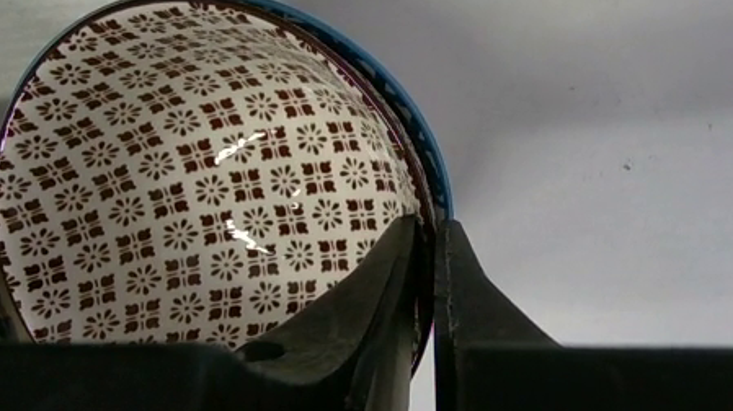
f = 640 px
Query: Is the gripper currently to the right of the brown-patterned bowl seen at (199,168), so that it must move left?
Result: Yes
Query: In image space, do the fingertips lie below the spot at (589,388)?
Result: No
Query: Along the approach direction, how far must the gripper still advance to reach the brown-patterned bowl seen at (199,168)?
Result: 27 millimeters
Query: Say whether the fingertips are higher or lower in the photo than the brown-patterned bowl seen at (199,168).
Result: Lower
